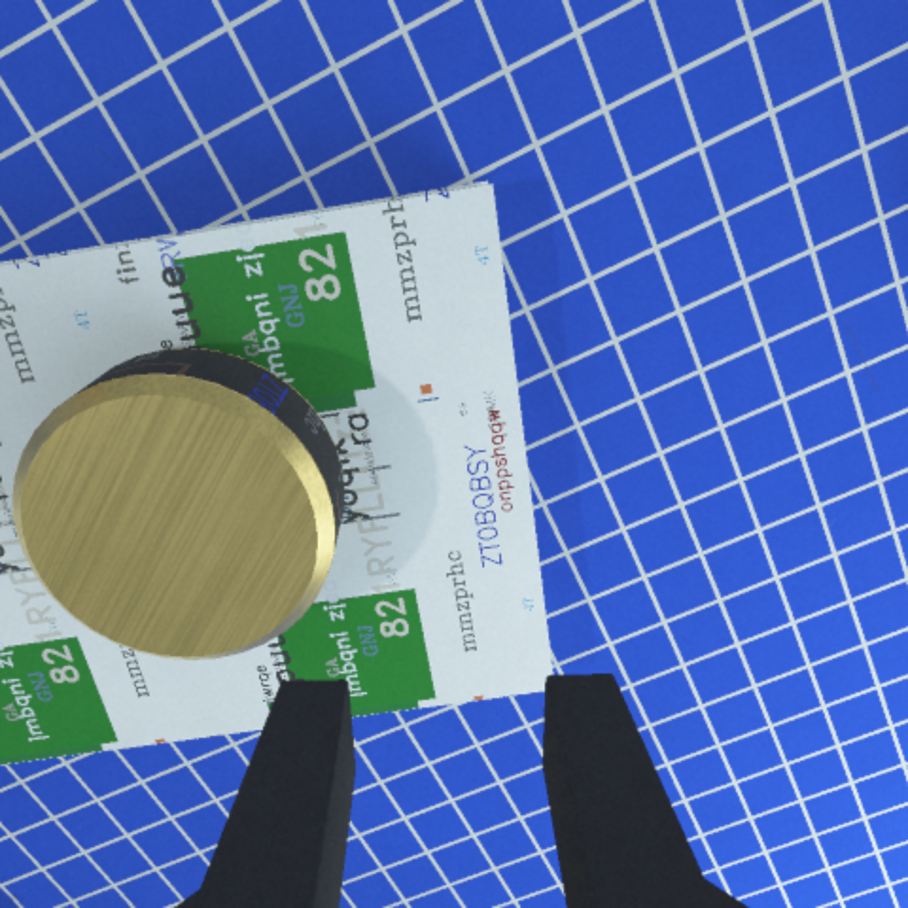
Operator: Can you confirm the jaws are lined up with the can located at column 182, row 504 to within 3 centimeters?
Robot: no
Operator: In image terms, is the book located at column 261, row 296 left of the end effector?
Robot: yes
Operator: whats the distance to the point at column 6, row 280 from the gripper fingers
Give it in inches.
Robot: Close to 7.5 inches.
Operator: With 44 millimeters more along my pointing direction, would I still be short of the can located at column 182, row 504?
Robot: yes
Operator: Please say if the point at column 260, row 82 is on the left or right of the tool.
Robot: My answer: left.
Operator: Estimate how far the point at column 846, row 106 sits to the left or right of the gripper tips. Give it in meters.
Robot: Something like 0.114 meters to the right.
